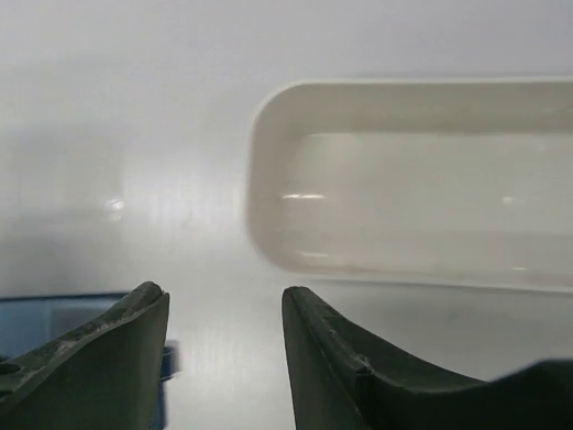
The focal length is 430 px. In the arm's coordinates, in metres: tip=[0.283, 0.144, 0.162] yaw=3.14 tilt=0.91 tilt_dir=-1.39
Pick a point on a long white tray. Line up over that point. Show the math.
Long white tray: at (442, 182)
Spot straight below the gripper: (279, 270)
Gap right in the picture ≈ 0.106 m
Gap up in the picture ≈ 0.058 m
Picture right, in the arm's axes = (cos(yaw), sin(yaw)) = (cos(3.14), sin(3.14)) = (-1.000, 0.002)
Picture up, in the arm's axes = (-sin(yaw), cos(yaw)) = (-0.002, -1.000)
Move = gap right × picture right + gap up × picture up = 0.106 × (-1.000, 0.002) + 0.058 × (-0.002, -1.000) = (-0.106, -0.058) m
New position = tip + move = (0.283, 0.144) + (-0.106, -0.058) = (0.177, 0.086) m
Distance to move = √((-0.106)² + (-0.058)²) = 0.121 m
Lined up to begin with (within 0.02 m)? 0.121 ≥ 0.02, so no
